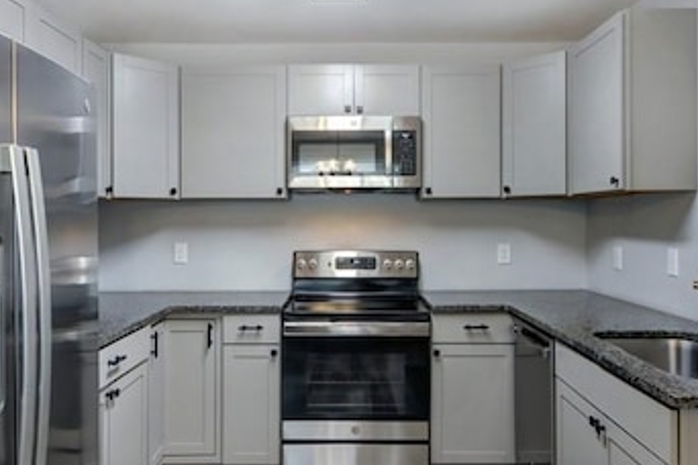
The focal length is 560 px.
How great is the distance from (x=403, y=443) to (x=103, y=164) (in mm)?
2127

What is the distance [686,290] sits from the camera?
242cm

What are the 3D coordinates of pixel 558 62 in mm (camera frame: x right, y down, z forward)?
(1089, -888, 2934)

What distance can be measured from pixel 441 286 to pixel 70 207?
8.01 ft

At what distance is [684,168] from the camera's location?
2367 mm

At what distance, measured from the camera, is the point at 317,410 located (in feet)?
9.38

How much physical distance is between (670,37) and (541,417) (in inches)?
67.0

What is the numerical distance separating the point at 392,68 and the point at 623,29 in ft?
4.00

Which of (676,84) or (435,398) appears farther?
(435,398)

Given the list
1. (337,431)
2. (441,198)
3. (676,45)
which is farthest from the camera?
(441,198)

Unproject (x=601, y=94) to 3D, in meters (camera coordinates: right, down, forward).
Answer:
(1.15, -0.63, 2.57)

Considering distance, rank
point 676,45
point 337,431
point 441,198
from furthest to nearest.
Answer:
point 441,198, point 337,431, point 676,45

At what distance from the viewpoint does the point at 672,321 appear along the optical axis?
238 centimetres

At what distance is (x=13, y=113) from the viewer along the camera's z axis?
121 centimetres

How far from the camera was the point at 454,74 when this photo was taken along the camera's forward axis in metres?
3.19

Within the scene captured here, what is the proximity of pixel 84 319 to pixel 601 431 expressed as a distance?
1.64 meters

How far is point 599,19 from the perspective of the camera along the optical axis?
3079 mm

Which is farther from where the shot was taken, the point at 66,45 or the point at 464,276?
the point at 464,276

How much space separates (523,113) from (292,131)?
50.4 inches

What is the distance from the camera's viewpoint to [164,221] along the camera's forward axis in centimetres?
349

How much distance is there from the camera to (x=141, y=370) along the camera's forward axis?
2.61 metres

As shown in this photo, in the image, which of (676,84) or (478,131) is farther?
(478,131)

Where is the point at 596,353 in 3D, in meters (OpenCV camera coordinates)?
(0.81, 0.40, 1.85)
